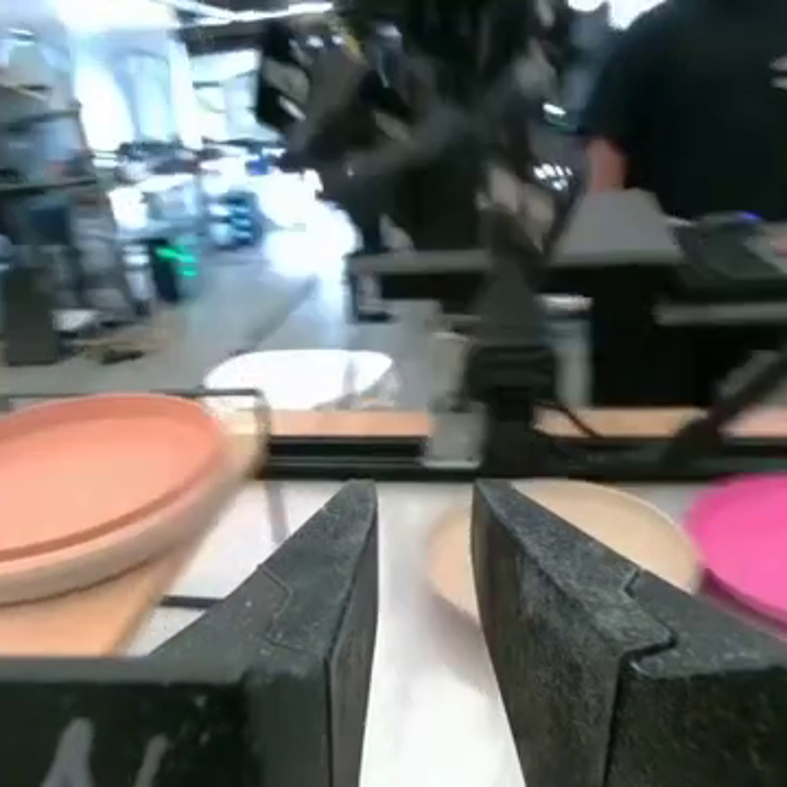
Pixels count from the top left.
the plate at column 51, row 492 side relative to gripper (left/right): left
fingertips to the plate at column 51, row 492 along approach axis: 26.8 cm
